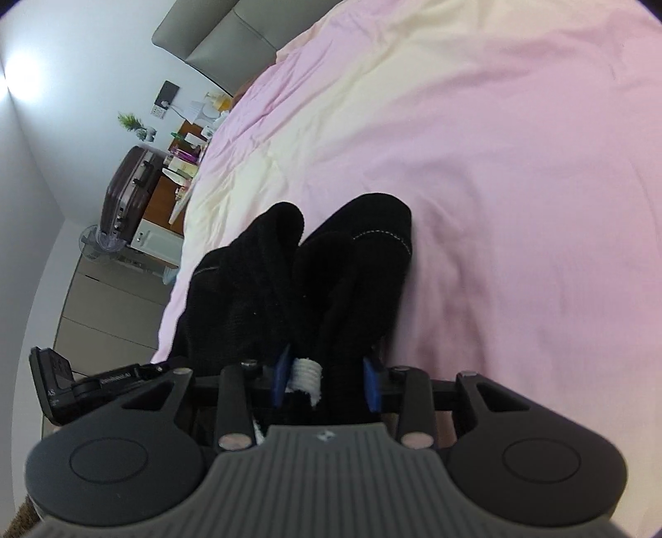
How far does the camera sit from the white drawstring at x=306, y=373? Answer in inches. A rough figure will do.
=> 5 inches
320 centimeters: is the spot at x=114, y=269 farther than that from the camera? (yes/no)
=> No
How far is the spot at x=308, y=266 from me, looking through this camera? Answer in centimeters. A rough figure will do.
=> 15 centimeters
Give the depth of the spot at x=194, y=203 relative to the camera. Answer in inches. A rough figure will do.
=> 24 inches
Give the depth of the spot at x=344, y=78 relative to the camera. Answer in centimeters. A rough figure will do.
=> 36 centimeters
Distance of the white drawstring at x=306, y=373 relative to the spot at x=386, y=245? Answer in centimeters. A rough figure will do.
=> 8 centimeters
